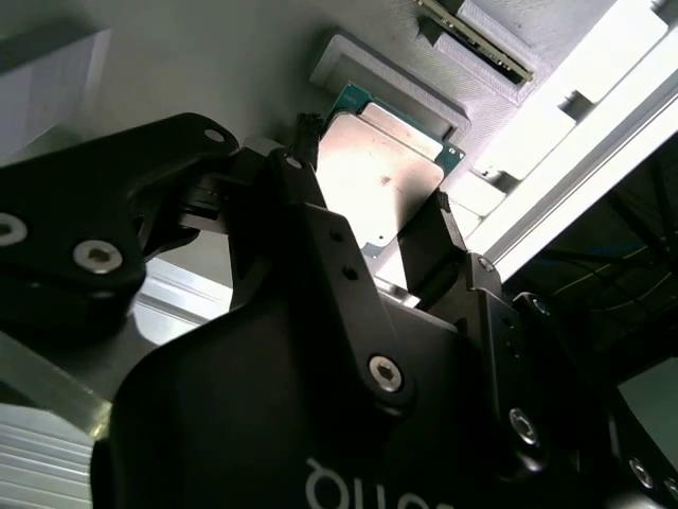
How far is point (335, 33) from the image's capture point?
14.3cm

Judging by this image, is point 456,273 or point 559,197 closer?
point 456,273

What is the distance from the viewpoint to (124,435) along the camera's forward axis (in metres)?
0.054

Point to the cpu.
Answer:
[384,174]

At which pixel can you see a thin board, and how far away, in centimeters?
(478, 37), 12.1 centimeters

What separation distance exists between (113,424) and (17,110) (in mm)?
105

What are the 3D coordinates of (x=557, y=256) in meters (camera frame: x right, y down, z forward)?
(0.547, 0.007, 1.033)

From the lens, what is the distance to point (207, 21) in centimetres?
14.2

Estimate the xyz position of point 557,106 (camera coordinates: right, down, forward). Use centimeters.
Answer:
(8.8, -5.8, 16.5)

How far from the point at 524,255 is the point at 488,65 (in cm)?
11.2

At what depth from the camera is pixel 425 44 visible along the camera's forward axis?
0.474 ft

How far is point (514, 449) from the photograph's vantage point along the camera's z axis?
0.228 feet

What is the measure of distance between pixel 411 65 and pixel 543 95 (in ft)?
0.185

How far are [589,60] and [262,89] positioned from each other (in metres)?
0.122

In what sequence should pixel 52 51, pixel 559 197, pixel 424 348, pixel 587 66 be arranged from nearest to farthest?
1. pixel 424 348
2. pixel 52 51
3. pixel 587 66
4. pixel 559 197

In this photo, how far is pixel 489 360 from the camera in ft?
0.283

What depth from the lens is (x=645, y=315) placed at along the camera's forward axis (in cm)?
137.4

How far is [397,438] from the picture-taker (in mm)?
68

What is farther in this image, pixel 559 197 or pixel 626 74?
pixel 559 197
